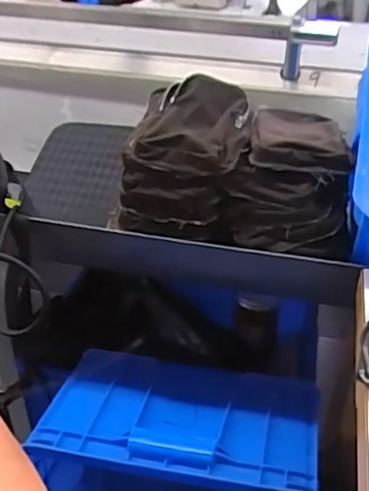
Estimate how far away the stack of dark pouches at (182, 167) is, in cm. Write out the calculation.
Endpoints: (209, 76), (154, 234)
True size ≈ 19.3 cm
Size in the image = √((209 − 154)² + (234 − 76)²) = 167 px
Focal length ≈ 550 px
Depth = focal length × true size / size in the image = 550 × 19.3 / 167 = 63.6 cm
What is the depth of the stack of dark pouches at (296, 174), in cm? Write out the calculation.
Endpoints: (289, 110), (290, 253)
True size ≈ 16.2 cm
Size in the image = √((290 − 289)² + (253 − 110)²) = 143 px
Depth = focal length × true size / size in the image = 550 × 16.2 / 143 = 62.3 cm
